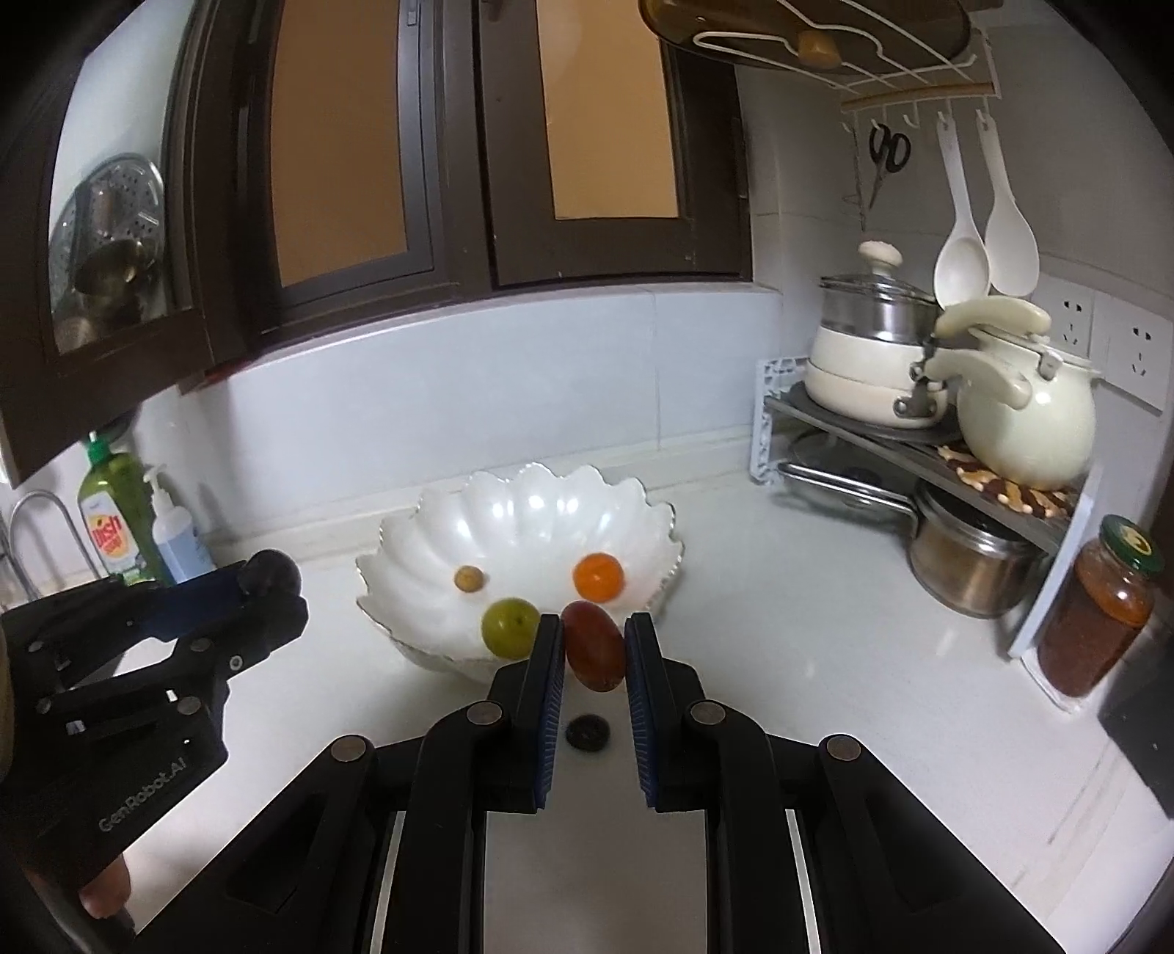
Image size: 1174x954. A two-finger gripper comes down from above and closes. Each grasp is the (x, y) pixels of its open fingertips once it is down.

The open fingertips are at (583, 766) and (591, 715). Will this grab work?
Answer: Yes

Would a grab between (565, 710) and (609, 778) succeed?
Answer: Yes

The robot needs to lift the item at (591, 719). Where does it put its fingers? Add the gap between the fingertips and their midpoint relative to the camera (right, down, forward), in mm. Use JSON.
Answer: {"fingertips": [[536, 748], [638, 730]], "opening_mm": 69, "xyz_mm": [-4, 157, 274]}

